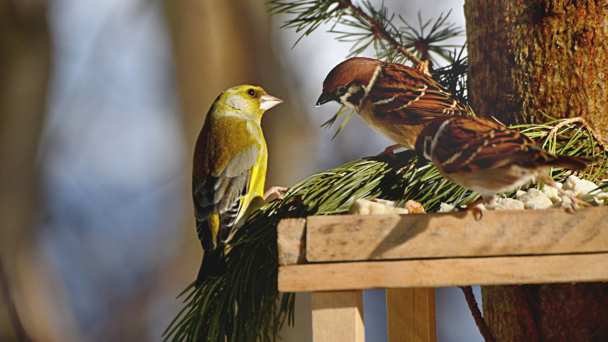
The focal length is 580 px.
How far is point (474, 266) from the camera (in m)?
0.323
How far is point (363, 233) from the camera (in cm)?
32.5
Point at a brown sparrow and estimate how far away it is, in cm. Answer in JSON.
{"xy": [489, 156], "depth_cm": 35.7}
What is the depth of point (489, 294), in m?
0.497
